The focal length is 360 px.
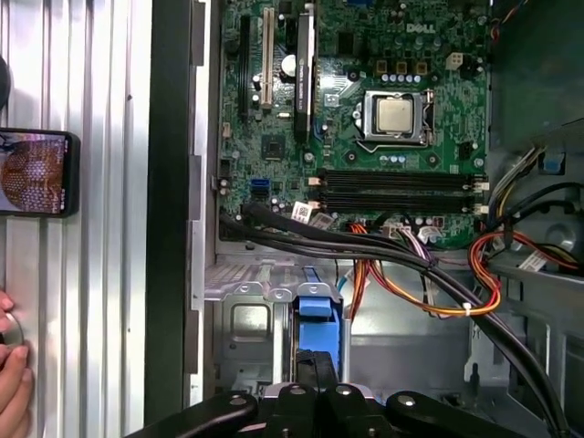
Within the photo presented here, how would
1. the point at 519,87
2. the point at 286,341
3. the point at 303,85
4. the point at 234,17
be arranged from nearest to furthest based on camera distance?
the point at 286,341
the point at 303,85
the point at 519,87
the point at 234,17

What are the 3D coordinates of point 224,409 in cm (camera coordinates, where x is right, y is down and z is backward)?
(-1.9, 5.1, -9.8)

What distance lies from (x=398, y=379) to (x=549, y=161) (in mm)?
255

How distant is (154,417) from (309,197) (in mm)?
206

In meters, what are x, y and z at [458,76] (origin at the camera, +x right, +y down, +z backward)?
(0.154, -0.137, -0.332)

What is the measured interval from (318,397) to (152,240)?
0.104 metres

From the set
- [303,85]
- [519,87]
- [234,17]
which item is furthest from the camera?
[234,17]

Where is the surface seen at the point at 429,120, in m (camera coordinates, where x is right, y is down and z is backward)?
(0.126, -0.094, -0.330)

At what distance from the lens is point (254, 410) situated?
3.95 inches

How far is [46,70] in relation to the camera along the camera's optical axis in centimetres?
34.1

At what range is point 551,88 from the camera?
26.2 cm

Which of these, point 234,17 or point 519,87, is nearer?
point 519,87

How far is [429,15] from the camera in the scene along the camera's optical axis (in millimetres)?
329

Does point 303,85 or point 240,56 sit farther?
point 240,56

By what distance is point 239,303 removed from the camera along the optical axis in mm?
343

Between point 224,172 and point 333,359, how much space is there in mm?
193

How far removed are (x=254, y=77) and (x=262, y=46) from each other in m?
0.030

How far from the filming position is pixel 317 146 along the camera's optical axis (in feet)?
1.083

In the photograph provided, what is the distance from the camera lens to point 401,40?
1.059 feet

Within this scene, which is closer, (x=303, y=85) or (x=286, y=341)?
(x=286, y=341)

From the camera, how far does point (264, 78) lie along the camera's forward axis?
0.315m

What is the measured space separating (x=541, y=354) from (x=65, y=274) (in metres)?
0.415

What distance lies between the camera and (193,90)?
6.88 inches
